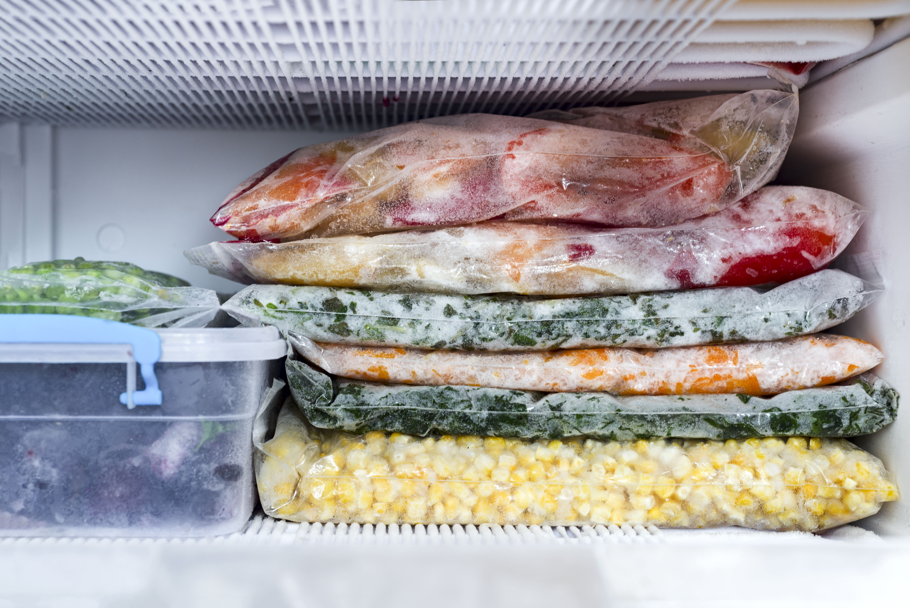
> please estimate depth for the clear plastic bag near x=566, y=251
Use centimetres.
27.8
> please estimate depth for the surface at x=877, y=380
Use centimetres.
28.2
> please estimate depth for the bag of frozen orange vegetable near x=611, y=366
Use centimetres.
27.8
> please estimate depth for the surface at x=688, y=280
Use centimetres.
28.2
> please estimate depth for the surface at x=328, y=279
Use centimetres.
28.0
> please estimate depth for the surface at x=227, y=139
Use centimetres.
36.2
